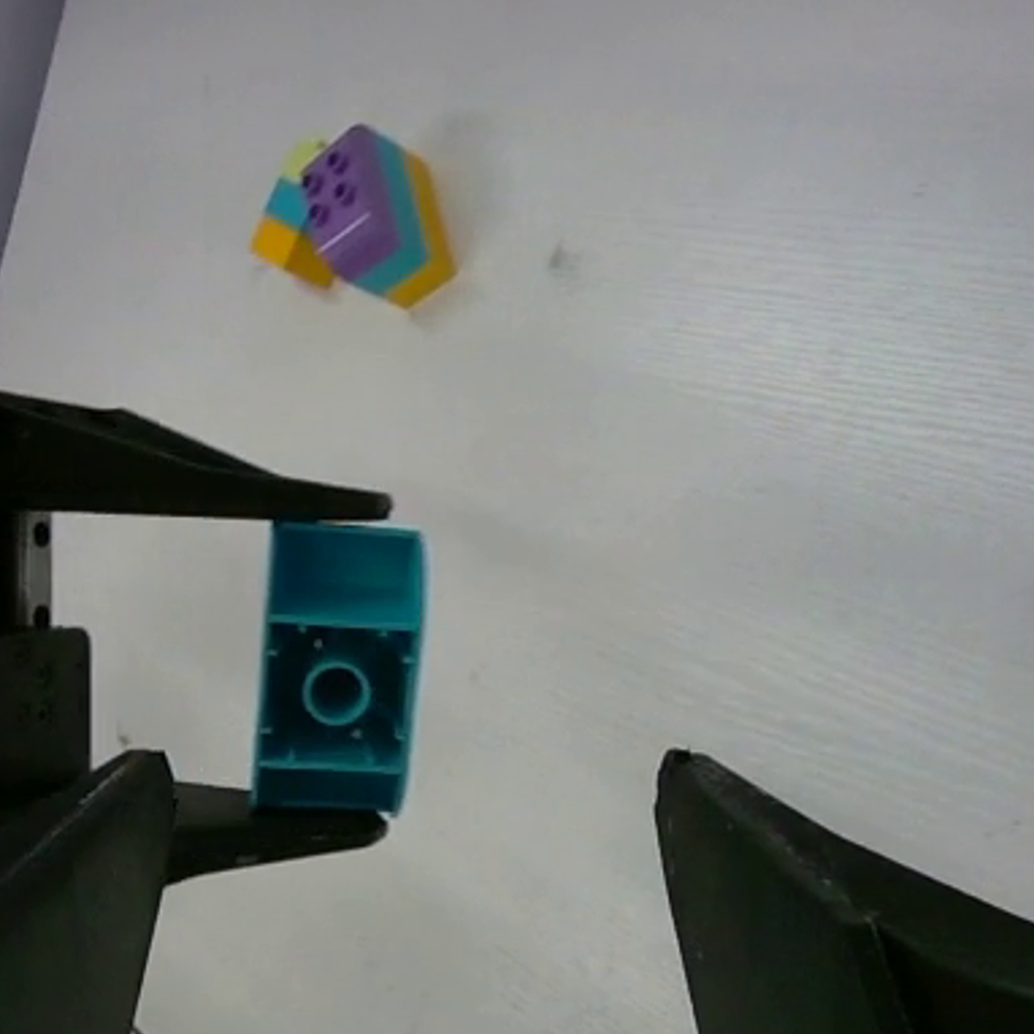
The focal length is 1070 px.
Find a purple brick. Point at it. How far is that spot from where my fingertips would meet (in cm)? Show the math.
Where the fingertips would meet: pixel (410, 770), depth: about 14.9 cm
Purple brick: pixel (350, 212), depth: about 44.7 cm
Forward = object depth - fingertip depth = 44.7 - 14.9 = 29.8 cm
Right of the fingertips: about -2.5 cm
Down from the fingertips: about -19.2 cm
Distance = sqrt(forward^2 + right^2 + down^2) = sqrt(29.8^2 + (-2.5)^2 + (-19.2)^2) = 35.5 cm
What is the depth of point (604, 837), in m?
0.409
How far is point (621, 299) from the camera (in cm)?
42.6
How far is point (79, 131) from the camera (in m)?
0.706
